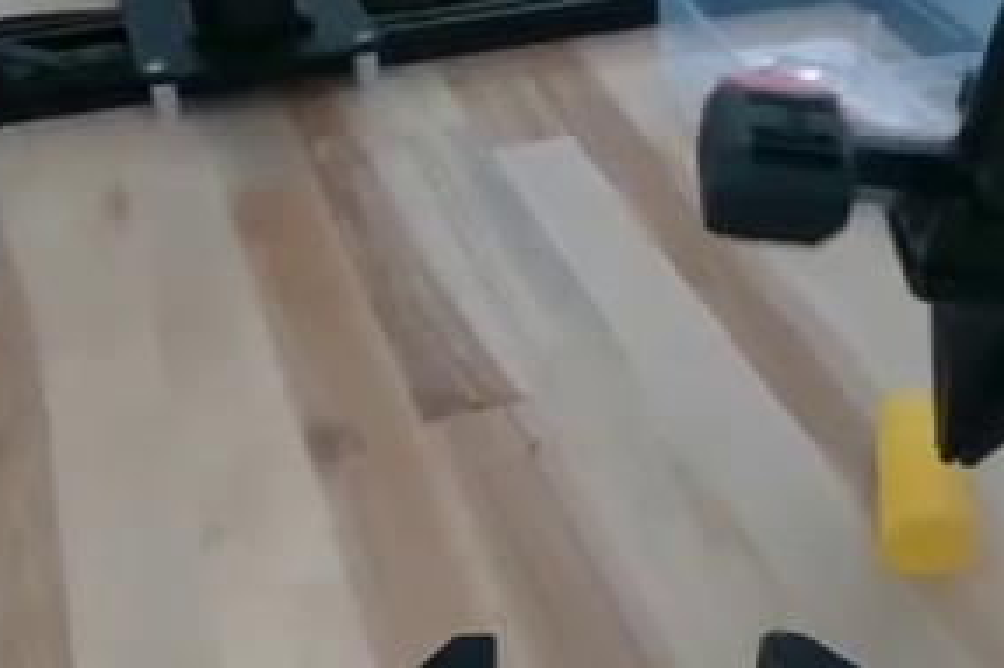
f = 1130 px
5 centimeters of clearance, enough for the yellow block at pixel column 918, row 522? Yes.
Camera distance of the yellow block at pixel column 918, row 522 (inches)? 14.1 inches.
